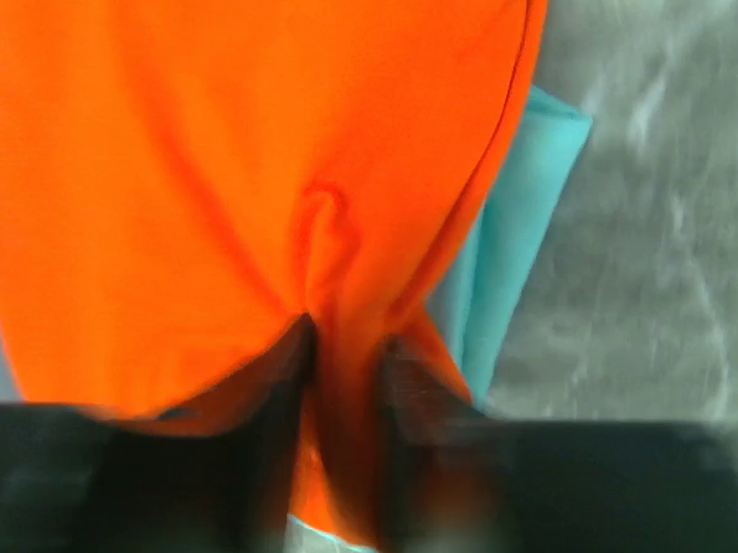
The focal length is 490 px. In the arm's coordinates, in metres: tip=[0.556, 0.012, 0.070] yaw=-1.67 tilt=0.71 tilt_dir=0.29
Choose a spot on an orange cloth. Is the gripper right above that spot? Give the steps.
Orange cloth: at (215, 154)
Going straight down, the gripper lands at: (344, 327)
Offset right in the image ≈ -0.051 m
Offset up in the image ≈ 0.051 m
Image right, in the arm's axes = (cos(yaw), sin(yaw)) = (cos(-1.67), sin(-1.67)) = (-0.099, -0.995)
Image up, in the arm's axes = (-sin(yaw), cos(yaw)) = (0.995, -0.099)
Move = offset right × image right + offset up × image up = -0.051 × (-0.099, -0.995) + 0.051 × (0.995, -0.099) = (0.056, 0.046) m
Target = tip + move = (0.556, 0.012) + (0.056, 0.046) = (0.612, 0.058) m
Distance to move = √(0.056² + 0.046²) = 0.072 m
Lined up (within 0.02 m)? 0.072 ≥ 0.02, so no
